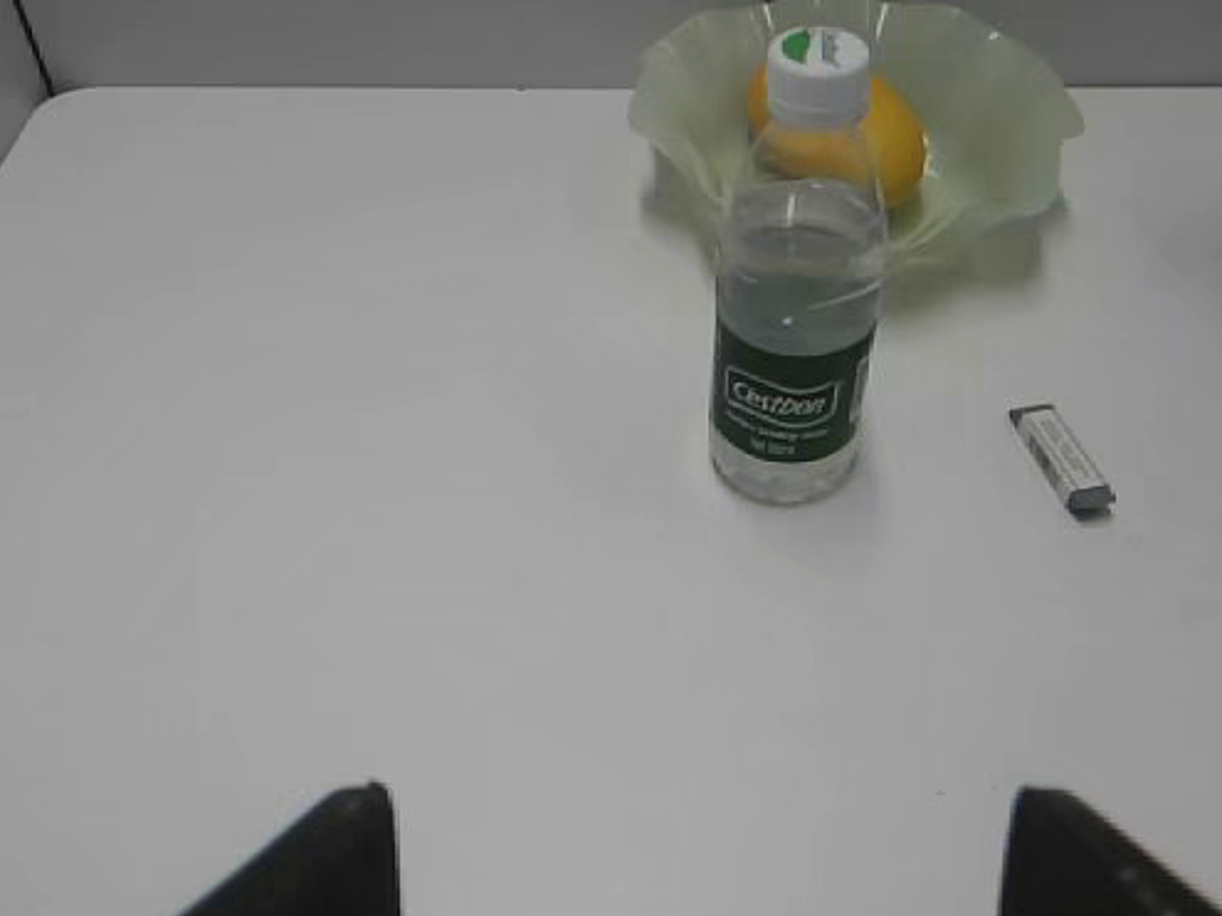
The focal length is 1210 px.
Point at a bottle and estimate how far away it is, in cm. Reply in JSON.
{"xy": [803, 233], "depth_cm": 39.6}
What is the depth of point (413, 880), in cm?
37.2
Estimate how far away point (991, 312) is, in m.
0.56
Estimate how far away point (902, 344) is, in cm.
54.4
